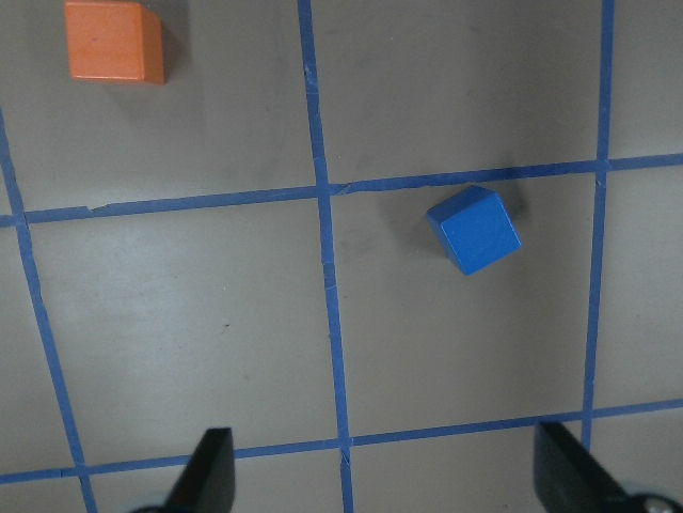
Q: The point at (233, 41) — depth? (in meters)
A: 0.374 meters.
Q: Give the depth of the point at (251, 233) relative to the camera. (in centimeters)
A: 41.2 centimeters.
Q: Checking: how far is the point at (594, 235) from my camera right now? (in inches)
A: 17.0 inches.
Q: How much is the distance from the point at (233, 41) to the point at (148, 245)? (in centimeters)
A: 17.5 centimeters.
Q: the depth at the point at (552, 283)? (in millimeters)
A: 442 millimeters.
